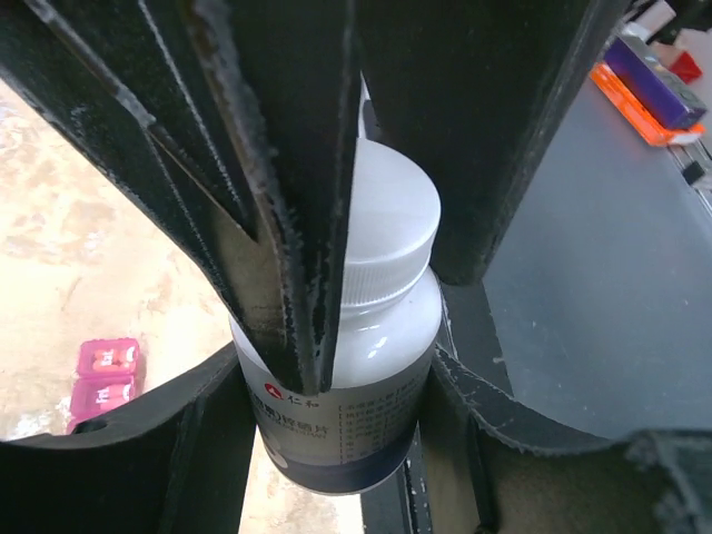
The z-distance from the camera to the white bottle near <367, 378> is 9.0 cm.
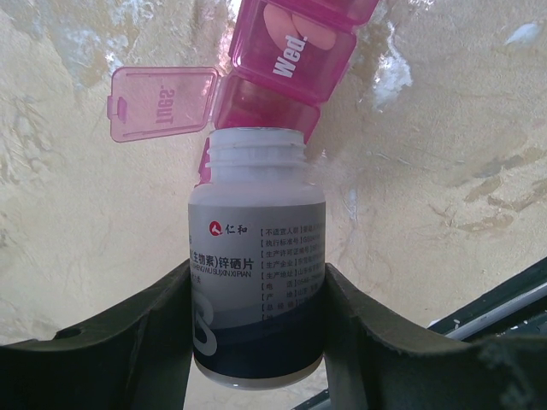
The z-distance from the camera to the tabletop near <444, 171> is 16.3 cm.
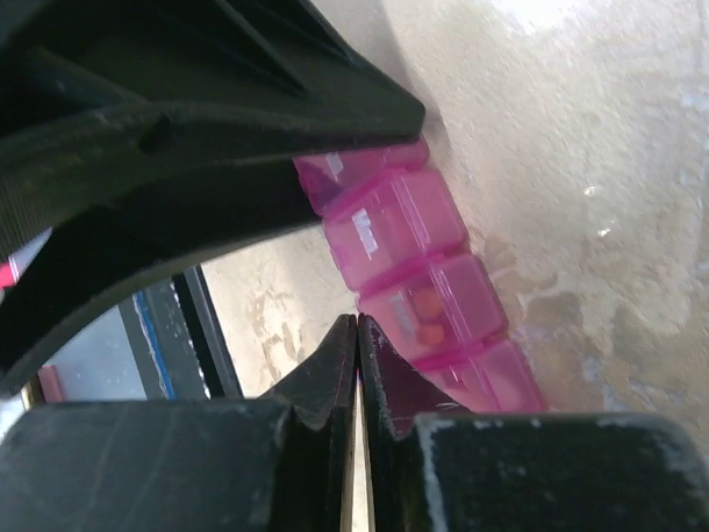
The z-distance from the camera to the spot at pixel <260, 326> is 24.4 cm.
